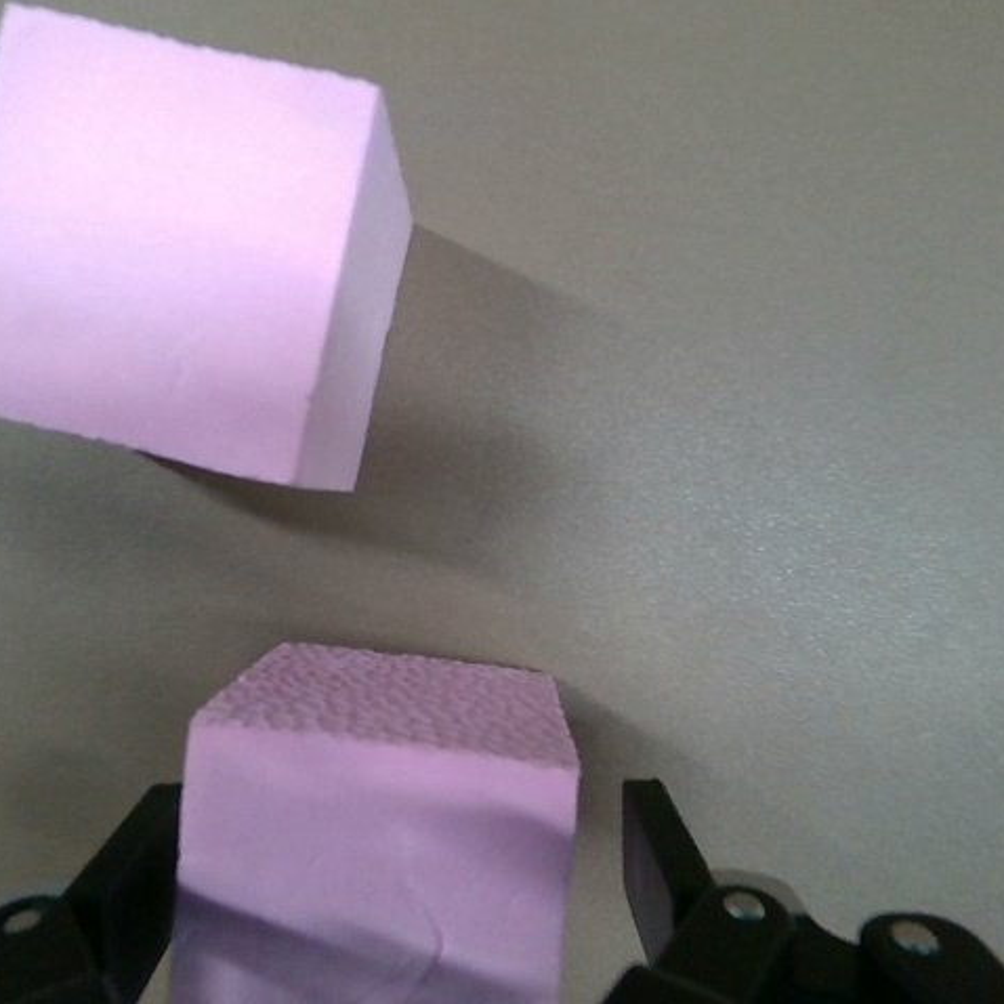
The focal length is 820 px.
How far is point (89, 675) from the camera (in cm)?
18.2
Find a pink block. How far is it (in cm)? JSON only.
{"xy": [185, 221], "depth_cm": 12.1}
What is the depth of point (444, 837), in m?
0.122
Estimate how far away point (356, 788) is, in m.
0.122
